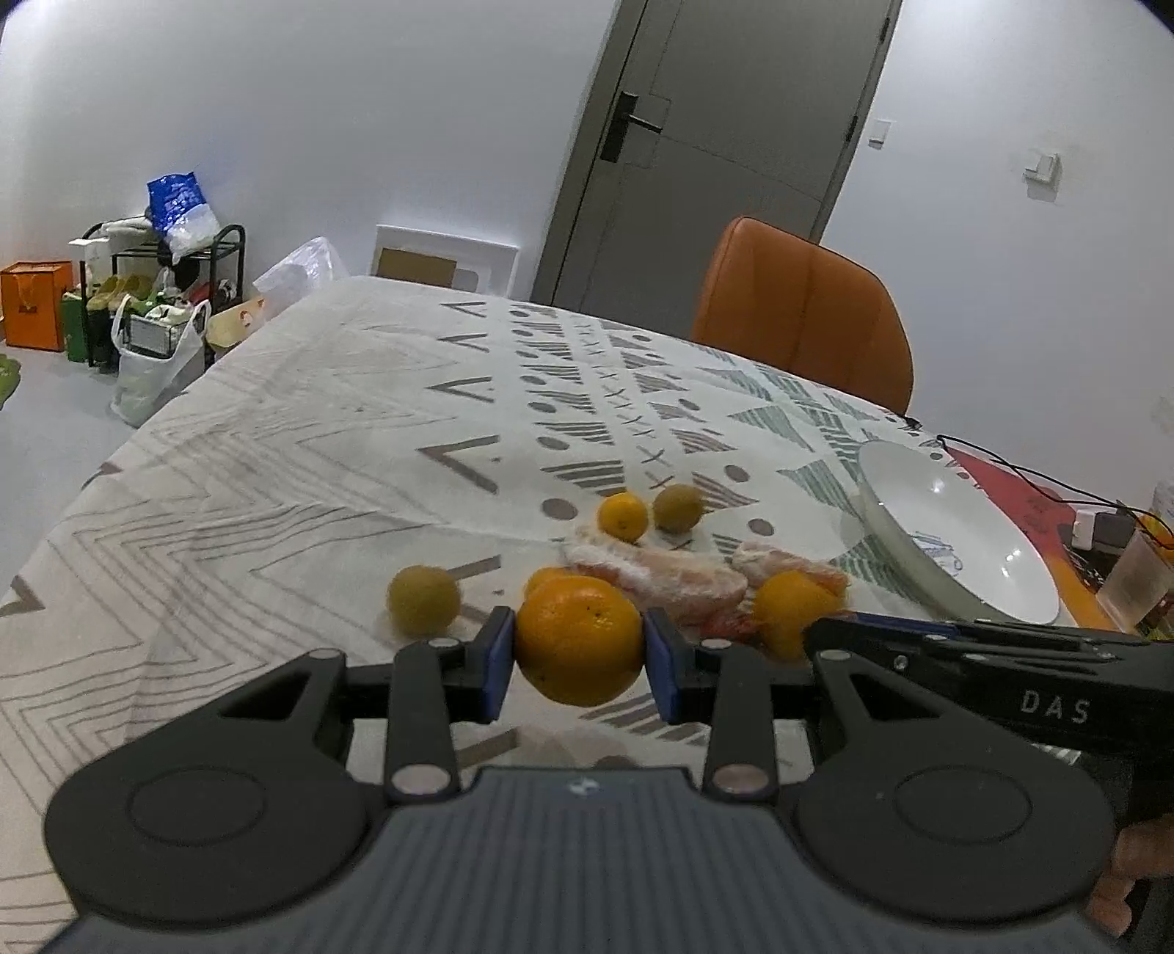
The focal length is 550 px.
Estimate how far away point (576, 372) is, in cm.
41.1
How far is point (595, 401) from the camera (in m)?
0.38
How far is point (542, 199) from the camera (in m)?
1.48
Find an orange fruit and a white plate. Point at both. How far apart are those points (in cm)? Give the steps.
Orange fruit: at (577, 637), depth: about 12.9 cm
White plate: at (960, 548), depth: about 36.2 cm
Difference in the image plane: about 30.7 cm
Depth difference = 36.2 - 12.9 = 23.3 cm
Total distance = sqrt(difference in the image plane^2 + depth difference^2) = sqrt(30.7^2 + 23.3^2) = 38.5 cm
